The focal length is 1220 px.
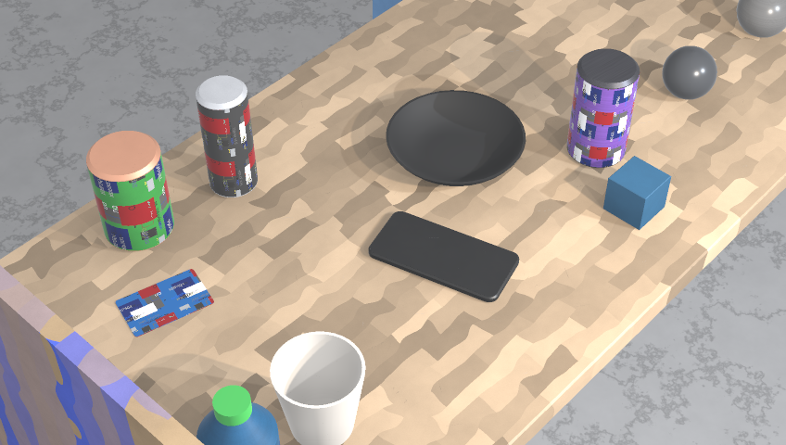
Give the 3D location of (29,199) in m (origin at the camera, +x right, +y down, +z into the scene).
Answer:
(-0.790, -0.049, 2.645)

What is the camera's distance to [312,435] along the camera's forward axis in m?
1.079

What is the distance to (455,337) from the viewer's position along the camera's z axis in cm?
119.2

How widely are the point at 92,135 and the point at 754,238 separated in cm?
148.4

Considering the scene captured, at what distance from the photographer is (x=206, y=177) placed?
1.351 metres

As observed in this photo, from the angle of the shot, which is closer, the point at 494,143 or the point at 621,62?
the point at 621,62

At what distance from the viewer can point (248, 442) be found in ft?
3.165

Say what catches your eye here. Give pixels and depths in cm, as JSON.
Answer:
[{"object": "cup", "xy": [319, 382], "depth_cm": 112.7}]

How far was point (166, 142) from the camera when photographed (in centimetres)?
277.0

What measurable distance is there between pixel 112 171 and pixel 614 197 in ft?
1.703

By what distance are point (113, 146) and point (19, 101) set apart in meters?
1.766

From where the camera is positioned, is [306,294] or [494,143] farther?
[494,143]

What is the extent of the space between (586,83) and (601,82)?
0.055 ft

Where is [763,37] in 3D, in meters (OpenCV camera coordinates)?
(0.457, -0.228, 1.504)

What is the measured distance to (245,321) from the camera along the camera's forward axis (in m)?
1.208

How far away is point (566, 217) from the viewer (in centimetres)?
130.5

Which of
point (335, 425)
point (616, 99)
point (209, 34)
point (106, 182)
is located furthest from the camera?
point (209, 34)

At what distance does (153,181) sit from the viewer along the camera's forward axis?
1.218m
